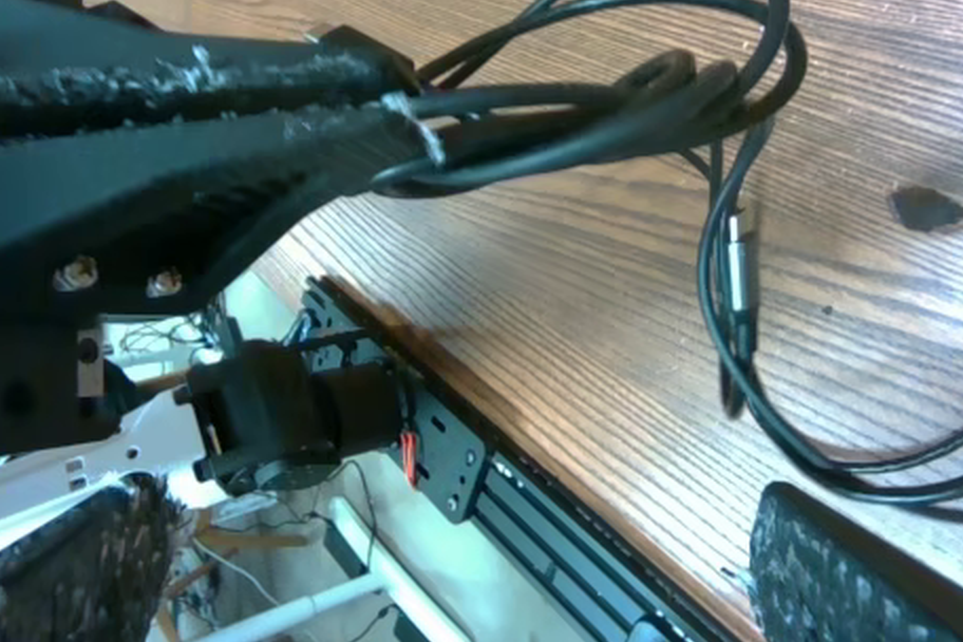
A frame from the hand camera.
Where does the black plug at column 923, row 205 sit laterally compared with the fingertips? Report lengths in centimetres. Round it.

19cm right

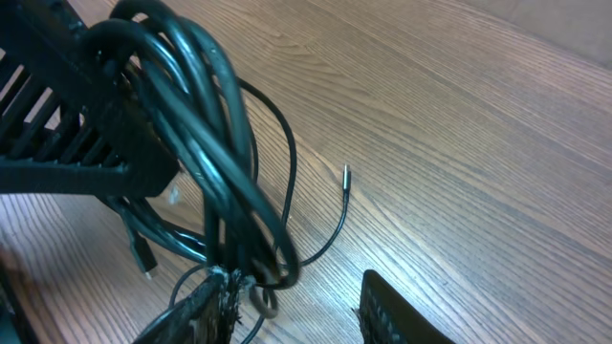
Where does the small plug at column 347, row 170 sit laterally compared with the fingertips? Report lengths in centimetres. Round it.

5cm right

